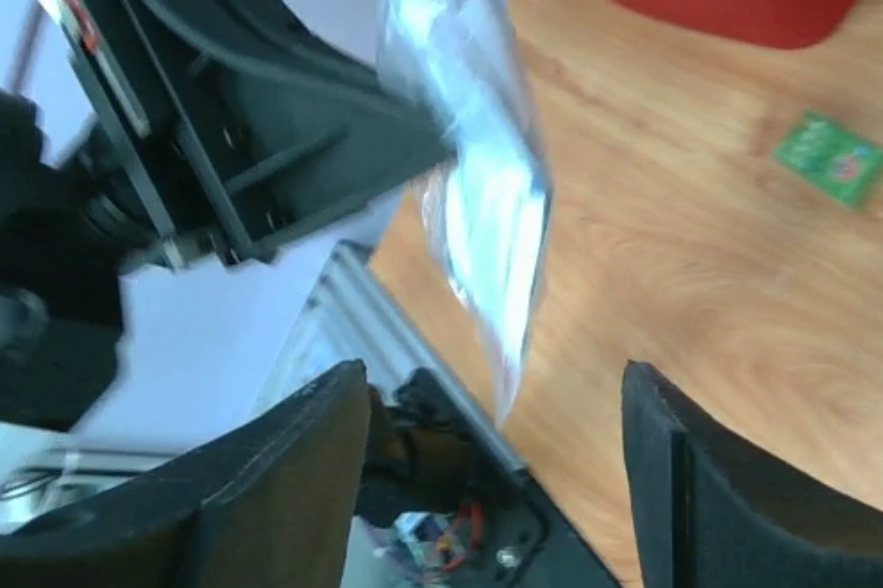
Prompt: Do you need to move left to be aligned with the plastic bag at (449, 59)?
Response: yes

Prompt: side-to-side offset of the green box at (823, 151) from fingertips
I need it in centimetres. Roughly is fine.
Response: right 17 cm

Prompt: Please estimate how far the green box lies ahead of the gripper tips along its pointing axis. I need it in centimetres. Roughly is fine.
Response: approx. 25 cm

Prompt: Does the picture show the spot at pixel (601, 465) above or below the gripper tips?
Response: below

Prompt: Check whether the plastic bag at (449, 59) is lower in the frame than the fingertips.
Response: no

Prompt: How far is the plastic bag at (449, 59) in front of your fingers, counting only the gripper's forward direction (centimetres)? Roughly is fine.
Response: approx. 9 cm

